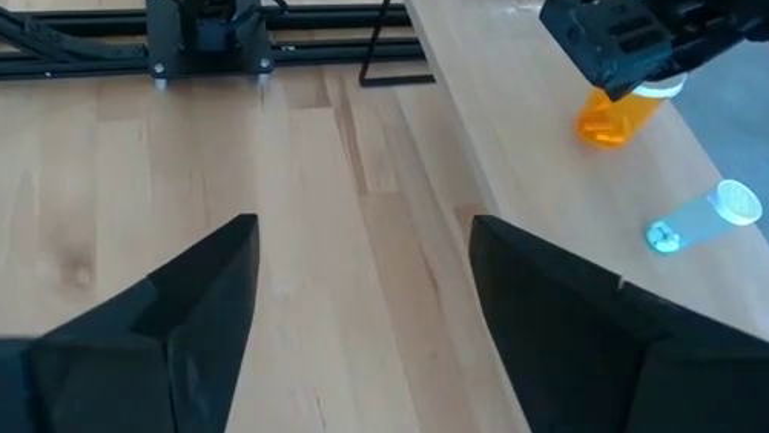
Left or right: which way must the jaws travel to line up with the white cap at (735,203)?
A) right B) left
A) right
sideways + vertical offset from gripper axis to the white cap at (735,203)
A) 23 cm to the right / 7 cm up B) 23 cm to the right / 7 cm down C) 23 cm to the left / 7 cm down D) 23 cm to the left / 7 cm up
B) 23 cm to the right / 7 cm down
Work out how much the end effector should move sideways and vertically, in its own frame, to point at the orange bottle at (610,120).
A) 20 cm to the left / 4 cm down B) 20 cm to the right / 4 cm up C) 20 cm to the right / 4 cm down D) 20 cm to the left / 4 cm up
C) 20 cm to the right / 4 cm down
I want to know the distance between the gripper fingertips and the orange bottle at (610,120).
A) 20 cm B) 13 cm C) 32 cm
C) 32 cm
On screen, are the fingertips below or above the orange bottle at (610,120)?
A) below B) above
A) below
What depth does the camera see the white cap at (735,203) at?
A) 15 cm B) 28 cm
B) 28 cm
